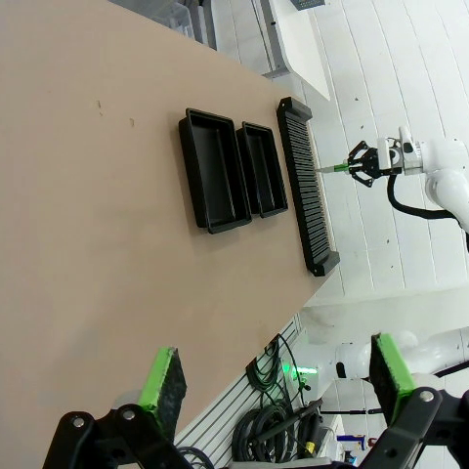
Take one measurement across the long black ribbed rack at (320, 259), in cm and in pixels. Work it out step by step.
Physical size ≈ 47.1 cm
Edge pixels: (291, 97), (324, 274)
Size in pixels = √((324 - 291)² + (274 - 97)²) = 180 px
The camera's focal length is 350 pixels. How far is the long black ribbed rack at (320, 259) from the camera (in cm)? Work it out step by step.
Distance from the camera = focal length · physical size / size in pixels = 350 · 47.1 / 180 = 91.6 cm
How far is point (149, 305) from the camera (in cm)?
40.0
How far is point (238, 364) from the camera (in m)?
0.561
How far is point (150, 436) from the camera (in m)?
0.087
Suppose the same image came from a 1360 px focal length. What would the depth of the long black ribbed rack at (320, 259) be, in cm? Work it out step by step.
Distance from the camera = focal length · physical size / size in pixels = 1360 · 47.1 / 180 = 355.9 cm
